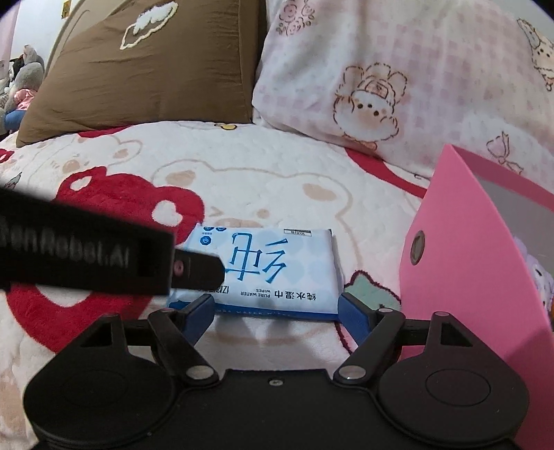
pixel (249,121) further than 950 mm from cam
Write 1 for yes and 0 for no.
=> 0
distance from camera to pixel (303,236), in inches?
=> about 7.6 in
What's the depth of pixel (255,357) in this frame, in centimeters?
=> about 14.4 cm
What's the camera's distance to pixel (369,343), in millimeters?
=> about 69 mm
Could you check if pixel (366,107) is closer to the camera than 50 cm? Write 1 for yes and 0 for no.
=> 1
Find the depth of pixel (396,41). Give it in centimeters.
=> about 25.0 cm
